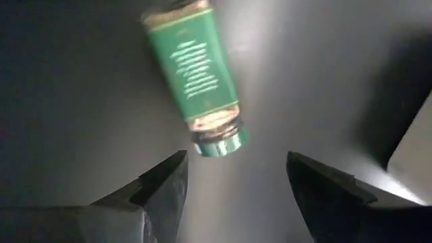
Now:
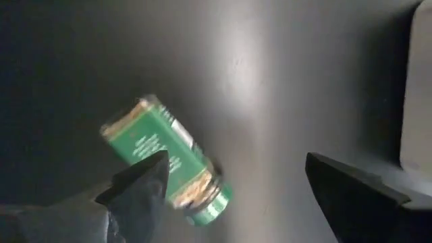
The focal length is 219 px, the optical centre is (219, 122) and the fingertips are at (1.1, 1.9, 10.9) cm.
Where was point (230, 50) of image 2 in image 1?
out of view
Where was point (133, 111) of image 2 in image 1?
[188, 6]
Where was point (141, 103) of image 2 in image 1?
[199, 2]
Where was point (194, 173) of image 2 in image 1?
[225, 101]
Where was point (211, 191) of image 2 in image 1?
[228, 129]
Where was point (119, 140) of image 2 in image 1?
[164, 33]
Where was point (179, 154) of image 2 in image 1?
[218, 75]
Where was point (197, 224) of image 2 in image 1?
[204, 154]
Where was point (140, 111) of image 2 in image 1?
[196, 10]
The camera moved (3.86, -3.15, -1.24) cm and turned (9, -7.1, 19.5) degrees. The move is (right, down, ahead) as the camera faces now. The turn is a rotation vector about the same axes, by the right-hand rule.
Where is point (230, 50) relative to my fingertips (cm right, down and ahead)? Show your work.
Match in image 1: out of view, so can't triangulate
Depth by eye ≈ 18.9 cm
Right of the camera = (x - centre x) × depth / focal length = (230 - 219) × 18.9 / 219 = 0.9 cm
Down from the camera = (y - centre y) × depth / focal length = (50 - 122) × 18.9 / 219 = -6.2 cm
From the fingertips = (right, down, depth) - fingertips = (0.9, -6.2, 18.9) - (1.1, 1.9, 10.9) = (-0.2, -8.1, 8.0) cm
Between the fingers? no
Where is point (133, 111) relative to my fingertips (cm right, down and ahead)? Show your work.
Match in image 1: (188, 6)
Lens distortion: small
Corrected for the turn = (188, 6) rotated by (-9, 7.1, -19.5) degrees = (188, 59)
Parallax in x = 188 - 133 = 55 px
Pixels from centre = 188 - 219 = -31 px
Depth = (focal length × move right - pixels from centre × move ahead) / parallax = (219 × 3.86 - (-31) × (-1.24)) / 55 = (845.34 - 38.44) / 55 = 806.9 / 55 = 14.7 cm
Right of the camera = (x - centre x) × depth / focal length = (133 - 219) × 14.7 / 219 = -5.8 cm
Down from the camera = (y - centre y) × depth / focal length = (111 - 122) × 14.7 / 219 = -0.7 cm
From the fingertips = (right, down, depth) - fingertips = (-5.8, -0.7, 14.7) - (1.1, 1.9, 10.9) = (-6.9, -2.6, 3.8) cm
Between the fingers? no
